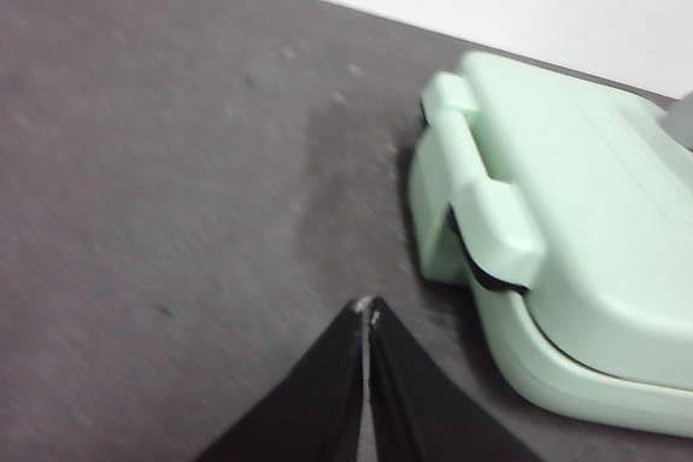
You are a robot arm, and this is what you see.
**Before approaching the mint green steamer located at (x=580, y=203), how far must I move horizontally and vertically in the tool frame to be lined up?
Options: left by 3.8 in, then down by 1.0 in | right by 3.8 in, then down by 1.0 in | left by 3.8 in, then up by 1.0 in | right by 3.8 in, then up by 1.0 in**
right by 3.8 in, then down by 1.0 in

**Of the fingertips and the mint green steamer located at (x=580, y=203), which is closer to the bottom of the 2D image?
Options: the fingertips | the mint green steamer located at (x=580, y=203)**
the fingertips

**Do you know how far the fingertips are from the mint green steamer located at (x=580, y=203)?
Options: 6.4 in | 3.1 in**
6.4 in

